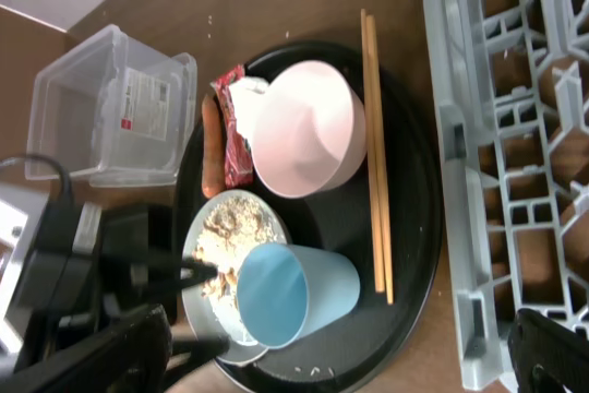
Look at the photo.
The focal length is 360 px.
### In this picture, the bowl at (308, 141) is left of the gripper or right?
Left, as far as I can tell.

### Compute the distance along the gripper's forward axis from the finger tips to the bowl at (308, 141). (Unit: centimeters)
Something like 28.0 centimetres.

